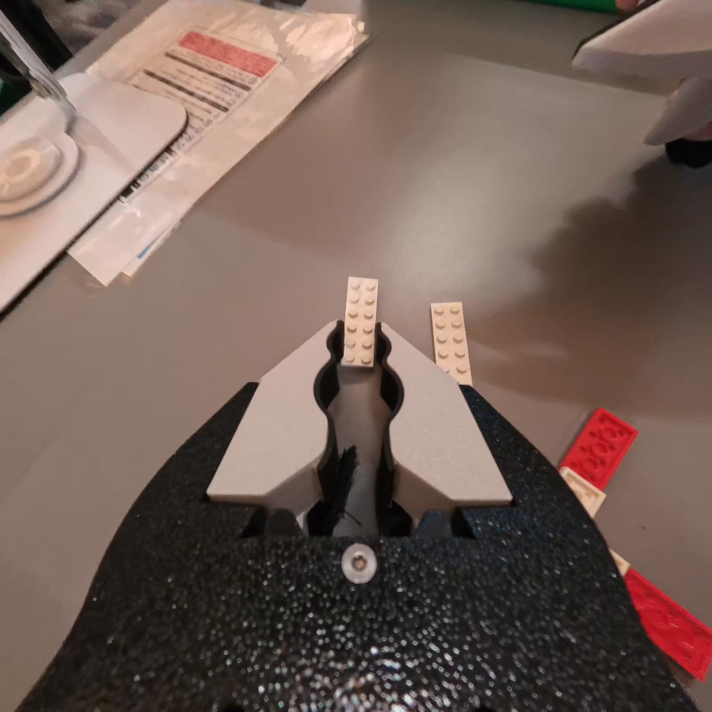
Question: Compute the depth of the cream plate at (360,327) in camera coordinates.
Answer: 157 millimetres.

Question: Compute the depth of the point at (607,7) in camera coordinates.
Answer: 223 millimetres.

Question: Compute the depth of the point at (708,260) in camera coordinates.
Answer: 152 millimetres.

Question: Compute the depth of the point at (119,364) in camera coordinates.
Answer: 173 millimetres.

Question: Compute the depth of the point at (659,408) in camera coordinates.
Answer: 132 millimetres.

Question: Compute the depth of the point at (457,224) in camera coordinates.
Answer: 178 millimetres.

